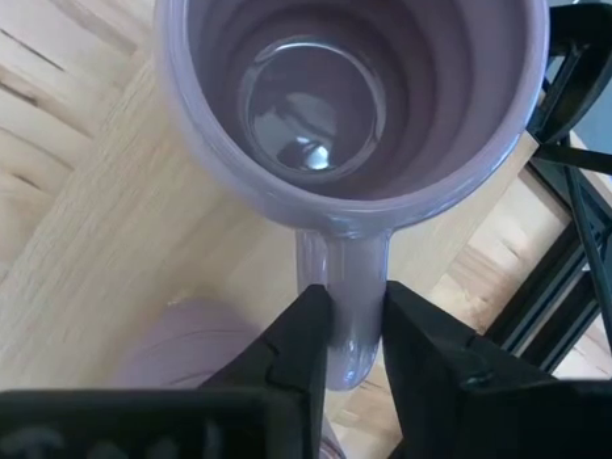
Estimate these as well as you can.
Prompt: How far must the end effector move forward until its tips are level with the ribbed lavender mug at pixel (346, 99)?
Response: roughly 65 mm

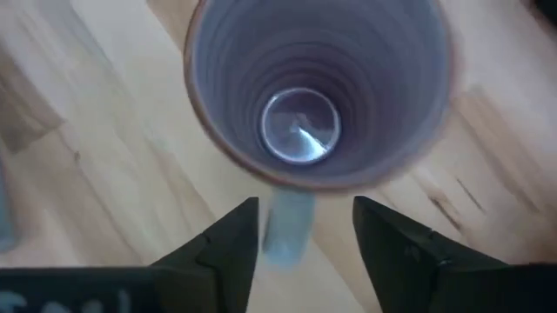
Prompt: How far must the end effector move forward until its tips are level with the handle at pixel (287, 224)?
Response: roughly 56 mm

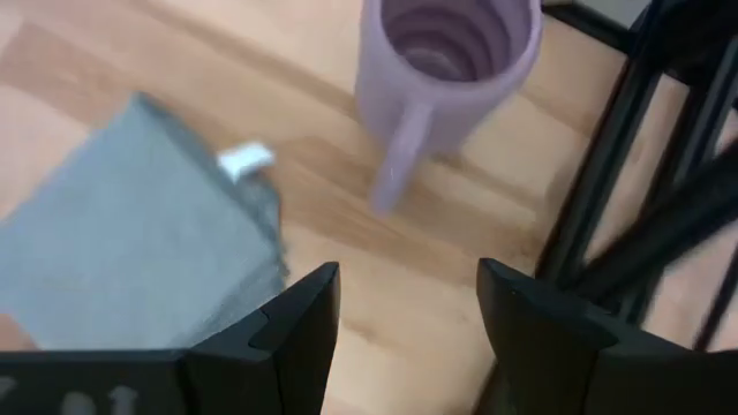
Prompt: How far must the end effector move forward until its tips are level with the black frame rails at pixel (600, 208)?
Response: roughly 155 mm

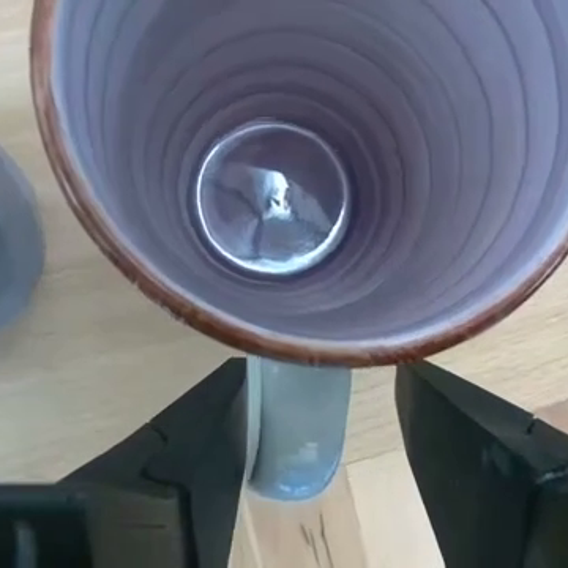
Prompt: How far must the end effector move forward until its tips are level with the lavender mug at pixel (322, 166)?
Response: roughly 60 mm

